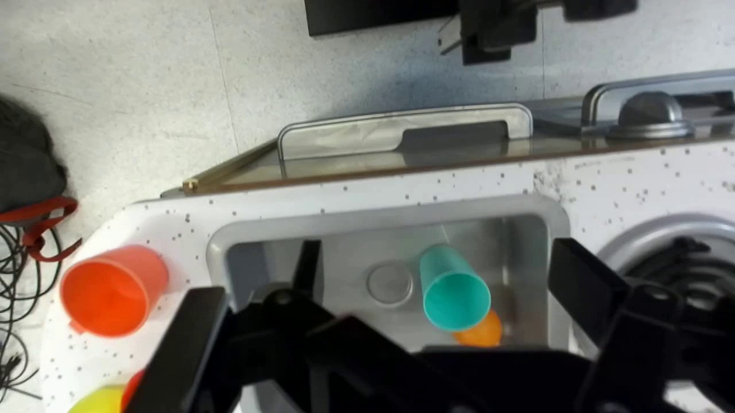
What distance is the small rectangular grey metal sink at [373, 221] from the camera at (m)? 0.289 meters
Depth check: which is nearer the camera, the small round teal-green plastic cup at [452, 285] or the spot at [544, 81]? the small round teal-green plastic cup at [452, 285]
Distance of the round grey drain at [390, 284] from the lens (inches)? 14.7 inches
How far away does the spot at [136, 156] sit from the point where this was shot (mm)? 867 millimeters
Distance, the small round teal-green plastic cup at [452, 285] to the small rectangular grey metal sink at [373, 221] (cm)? 8.4 centimeters
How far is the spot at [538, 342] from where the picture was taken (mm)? 310 millimeters
